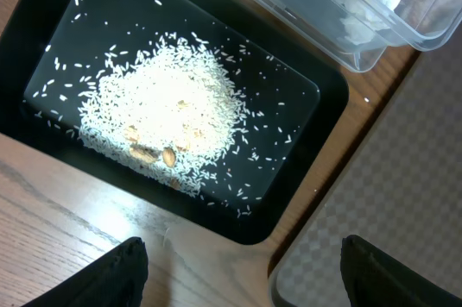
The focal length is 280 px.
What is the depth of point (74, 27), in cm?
24.8
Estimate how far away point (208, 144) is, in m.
0.283
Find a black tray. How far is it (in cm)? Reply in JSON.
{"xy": [313, 92], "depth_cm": 29.6}
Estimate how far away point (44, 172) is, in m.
0.266
